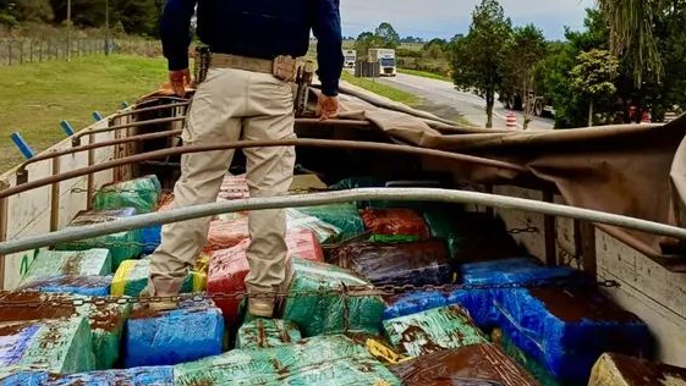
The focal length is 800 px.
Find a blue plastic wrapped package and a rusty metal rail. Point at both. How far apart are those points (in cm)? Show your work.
Blue plastic wrapped package: pixel (570, 327), depth ~ 296.0 cm
Rusty metal rail: pixel (317, 200), depth ~ 237.9 cm
Gap across the image ~ 107.1 cm
Depth gap = 296.0 - 237.9 = 58.1 cm
Total distance = sqrt(gap across the image**2 + depth gap**2) = sqrt(107.1**2 + 58.1**2) = 121.8 cm
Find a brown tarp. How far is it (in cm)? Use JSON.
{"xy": [569, 164], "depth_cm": 312.1}
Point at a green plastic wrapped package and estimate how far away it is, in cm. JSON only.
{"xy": [270, 379], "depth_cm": 261.4}
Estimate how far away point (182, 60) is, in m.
3.709
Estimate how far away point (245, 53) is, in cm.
361.7
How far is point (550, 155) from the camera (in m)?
3.243
